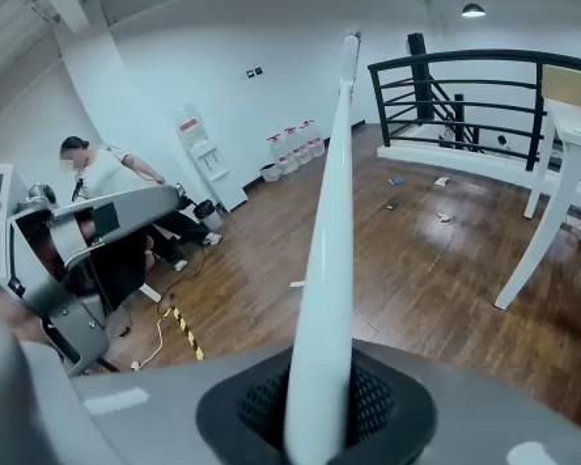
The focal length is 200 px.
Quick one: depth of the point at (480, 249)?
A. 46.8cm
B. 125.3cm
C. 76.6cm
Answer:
C. 76.6cm
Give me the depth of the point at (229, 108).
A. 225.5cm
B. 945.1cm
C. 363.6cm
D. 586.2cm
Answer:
A. 225.5cm
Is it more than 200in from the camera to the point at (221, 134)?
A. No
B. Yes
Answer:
A. No
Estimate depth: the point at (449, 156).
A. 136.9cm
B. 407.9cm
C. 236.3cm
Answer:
A. 136.9cm
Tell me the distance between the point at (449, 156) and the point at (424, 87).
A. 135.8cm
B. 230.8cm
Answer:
A. 135.8cm
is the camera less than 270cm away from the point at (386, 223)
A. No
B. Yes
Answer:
B. Yes
